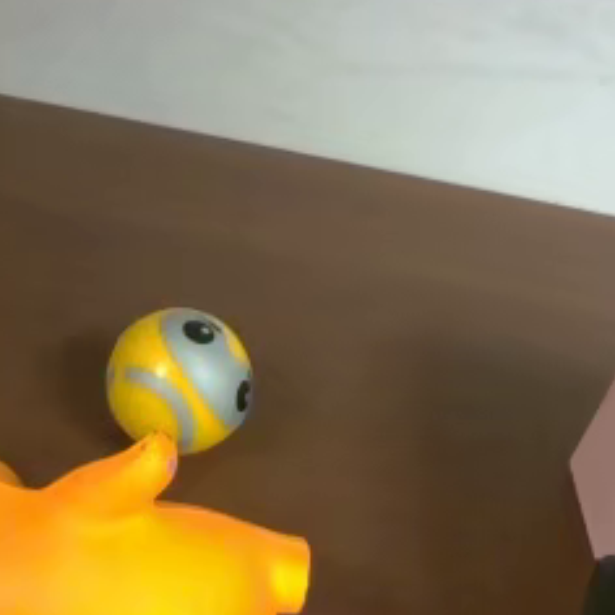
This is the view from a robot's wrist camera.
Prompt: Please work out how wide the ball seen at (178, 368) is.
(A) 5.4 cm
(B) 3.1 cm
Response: A

